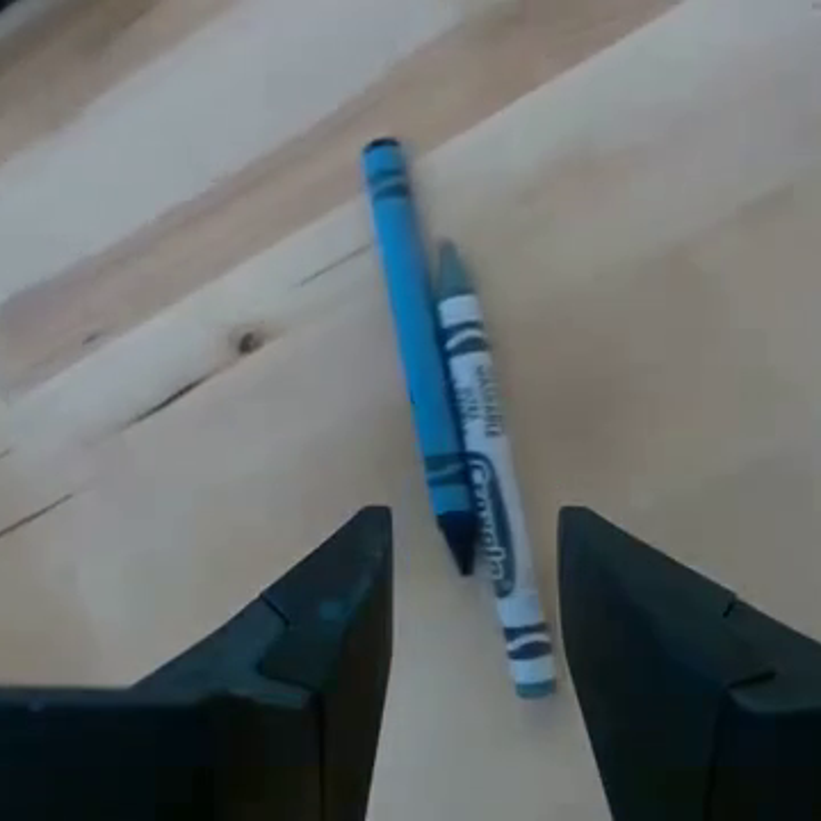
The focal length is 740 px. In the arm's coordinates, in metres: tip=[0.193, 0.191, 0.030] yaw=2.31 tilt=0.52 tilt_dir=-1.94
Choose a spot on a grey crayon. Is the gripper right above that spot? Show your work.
Grey crayon: at (484, 468)
Going straight down, the gripper lands at: (514, 533)
Gap right in the image ≈ -0.006 m
Gap up in the image ≈ 0.013 m
Image right, in the arm's axes = (cos(yaw), sin(yaw)) = (cos(2.31), sin(2.31)) = (-0.674, 0.739)
Image up, in the arm's axes = (-sin(yaw), cos(yaw)) = (-0.739, -0.674)
Move = gap right × image right + gap up × image up = -0.006 × (-0.674, 0.739) + 0.013 × (-0.739, -0.674) = (-0.006, -0.013) m
Goal = tip + move = (0.193, 0.191) + (-0.006, -0.013) = (0.187, 0.178) m
Length of the move = √((-0.006)² + (-0.013)²) = 0.014 m
Lined up (within 0.02 m)? 0.014 < 0.02, so yes
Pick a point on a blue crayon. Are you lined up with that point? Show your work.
Blue crayon: at (416, 320)
Going straight down, the gripper lands at: (514, 533)
Gap right in the image ≈ -0.019 m
Gap up in the image ≈ 0.043 m
Image right, in the arm's axes = (cos(yaw), sin(yaw)) = (cos(2.31), sin(2.31)) = (-0.674, 0.739)
Image up, in the arm's axes = (-sin(yaw), cos(yaw)) = (-0.739, -0.674)
Move = gap right × image right + gap up × image up = -0.019 × (-0.674, 0.739) + 0.043 × (-0.739, -0.674) = (-0.019, -0.043) m
Goal = tip + move = (0.193, 0.191) + (-0.019, -0.043) = (0.174, 0.148) m
Length of the move = √((-0.019)² + (-0.043)²) = 0.047 m
Lined up (within 0.02 m)? 0.047 ≥ 0.02, so no
